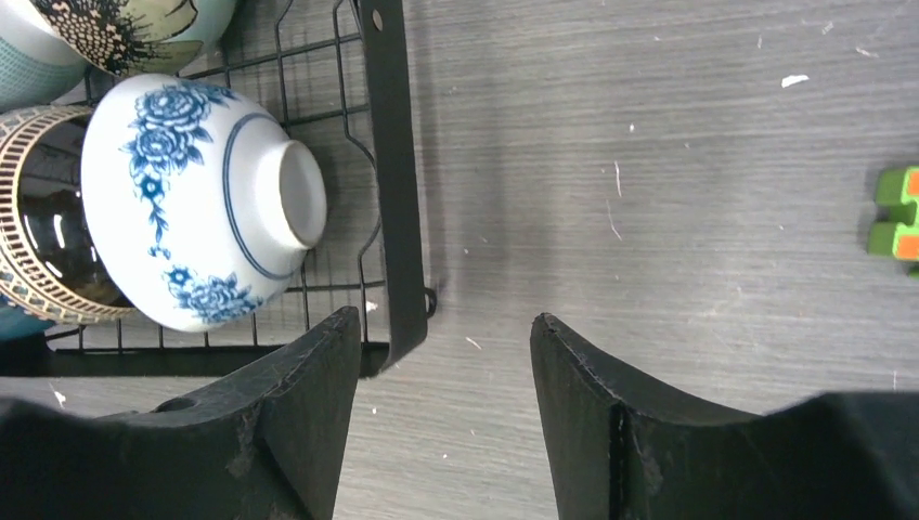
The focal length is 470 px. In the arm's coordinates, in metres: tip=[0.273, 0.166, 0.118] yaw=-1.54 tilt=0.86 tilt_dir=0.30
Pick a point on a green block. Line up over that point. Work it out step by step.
Green block: at (897, 211)
Spot straight below the gripper: (508, 289)
Gap right in the picture ≈ 0.168 m
Gap up in the picture ≈ 0.038 m
Picture right, in the arm's axes = (cos(yaw), sin(yaw)) = (cos(-1.54), sin(-1.54)) = (0.031, -1.000)
Picture up, in the arm's axes = (-sin(yaw), cos(yaw)) = (1.000, 0.031)
Move = gap right × picture right + gap up × picture up = 0.168 × (0.031, -1.000) + 0.038 × (1.000, 0.031) = (0.043, -0.167) m
New position = tip + move = (0.273, 0.166) + (0.043, -0.167) = (0.316, -0.001) m
Length of the move = √(0.043² + (-0.167)²) = 0.172 m
Lined up before moving (within 0.02 m)? 0.172 ≥ 0.02, so no
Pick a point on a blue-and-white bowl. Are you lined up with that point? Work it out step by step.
Blue-and-white bowl: at (196, 207)
Spot straight below the gripper: (508, 289)
Gap right in the picture ≈ -0.097 m
Gap up in the picture ≈ 0.039 m
Picture right, in the arm's axes = (cos(yaw), sin(yaw)) = (cos(-1.54), sin(-1.54)) = (0.031, -1.000)
Picture up, in the arm's axes = (-sin(yaw), cos(yaw)) = (1.000, 0.031)
Move = gap right × picture right + gap up × picture up = -0.097 × (0.031, -1.000) + 0.039 × (1.000, 0.031) = (0.036, 0.098) m
New position = tip + move = (0.273, 0.166) + (0.036, 0.098) = (0.309, 0.264) m
Length of the move = √(0.036² + 0.098²) = 0.104 m
Lined up (within 0.02 m)? 0.104 ≥ 0.02, so no
